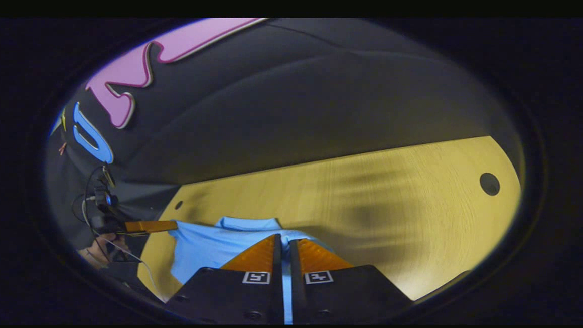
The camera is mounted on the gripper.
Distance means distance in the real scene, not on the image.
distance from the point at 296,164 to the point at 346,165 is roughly 12 centimetres
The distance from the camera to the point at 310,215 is 27 centimetres.
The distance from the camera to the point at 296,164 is 39 centimetres.
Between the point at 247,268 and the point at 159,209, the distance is 85 centimetres.
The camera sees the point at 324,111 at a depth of 24 centimetres.
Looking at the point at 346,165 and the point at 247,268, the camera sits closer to the point at 247,268.
